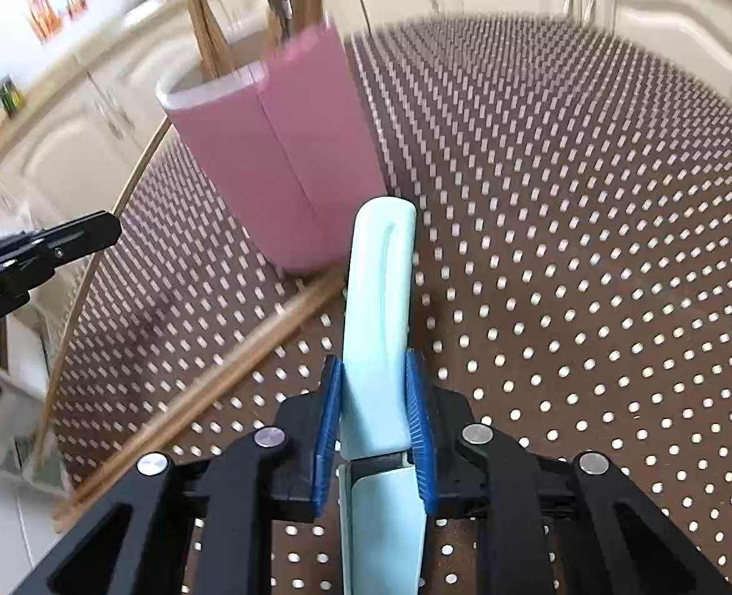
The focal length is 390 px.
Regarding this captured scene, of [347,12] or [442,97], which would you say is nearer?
[442,97]

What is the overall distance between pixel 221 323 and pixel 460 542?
0.163 metres

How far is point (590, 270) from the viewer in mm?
164

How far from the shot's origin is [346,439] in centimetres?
11.3

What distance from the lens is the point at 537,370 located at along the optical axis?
0.489 feet

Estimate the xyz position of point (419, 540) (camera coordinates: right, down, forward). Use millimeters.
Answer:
(16, 76, 101)

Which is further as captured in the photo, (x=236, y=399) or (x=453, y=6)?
(x=453, y=6)

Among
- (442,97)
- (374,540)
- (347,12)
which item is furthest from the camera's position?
(347,12)

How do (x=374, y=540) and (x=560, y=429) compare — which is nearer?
(x=374, y=540)

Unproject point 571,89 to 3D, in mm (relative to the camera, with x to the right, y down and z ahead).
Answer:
(161, -160, 237)

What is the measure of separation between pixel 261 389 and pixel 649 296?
19.3 cm

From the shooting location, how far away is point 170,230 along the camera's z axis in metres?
0.263

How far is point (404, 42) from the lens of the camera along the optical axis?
1.106 feet

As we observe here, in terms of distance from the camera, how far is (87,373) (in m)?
0.214

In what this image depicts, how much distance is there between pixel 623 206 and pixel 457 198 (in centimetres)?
9.7

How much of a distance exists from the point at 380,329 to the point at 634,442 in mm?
115

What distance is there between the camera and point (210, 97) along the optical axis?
4.61 inches

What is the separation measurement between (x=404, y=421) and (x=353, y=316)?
0.036 m

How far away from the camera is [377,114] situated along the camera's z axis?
27.2cm

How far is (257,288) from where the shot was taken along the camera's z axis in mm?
211

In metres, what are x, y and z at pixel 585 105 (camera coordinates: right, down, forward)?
(0.163, -0.139, 0.225)

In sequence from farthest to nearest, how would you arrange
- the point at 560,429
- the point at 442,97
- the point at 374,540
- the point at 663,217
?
the point at 442,97 > the point at 663,217 > the point at 560,429 > the point at 374,540

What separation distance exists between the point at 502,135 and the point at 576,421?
0.601 feet
